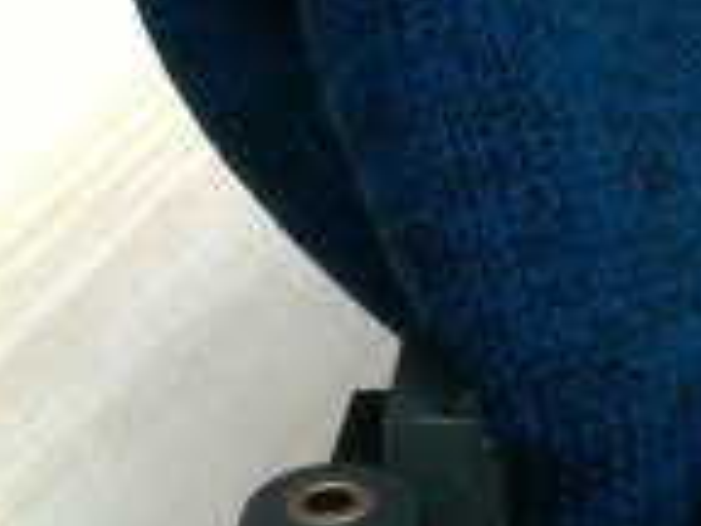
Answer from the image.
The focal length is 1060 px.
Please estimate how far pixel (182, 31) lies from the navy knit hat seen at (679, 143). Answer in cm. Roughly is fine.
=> 5 centimetres
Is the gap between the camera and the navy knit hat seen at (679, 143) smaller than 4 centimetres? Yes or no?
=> no
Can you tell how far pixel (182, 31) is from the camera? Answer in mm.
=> 108 millimetres
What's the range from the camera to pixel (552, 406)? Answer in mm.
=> 82 millimetres
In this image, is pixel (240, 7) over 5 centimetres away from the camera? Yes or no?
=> yes
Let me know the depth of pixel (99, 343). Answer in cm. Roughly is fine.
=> 24 centimetres
